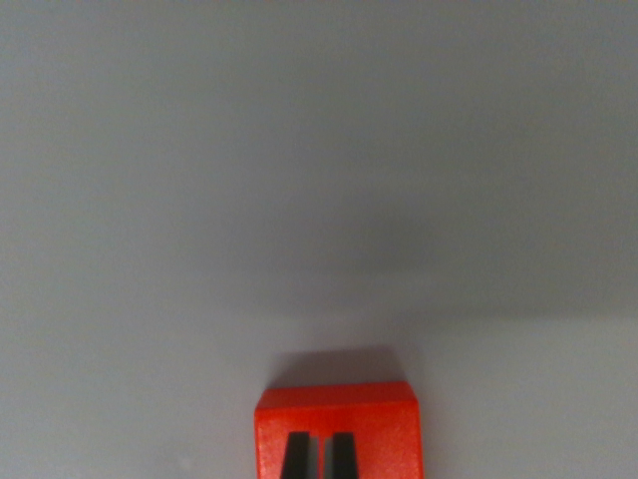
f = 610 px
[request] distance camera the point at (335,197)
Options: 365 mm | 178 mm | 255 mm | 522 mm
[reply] 178 mm
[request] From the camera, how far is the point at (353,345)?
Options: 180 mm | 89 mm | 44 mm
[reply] 180 mm
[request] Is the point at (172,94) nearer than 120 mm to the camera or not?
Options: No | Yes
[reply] No
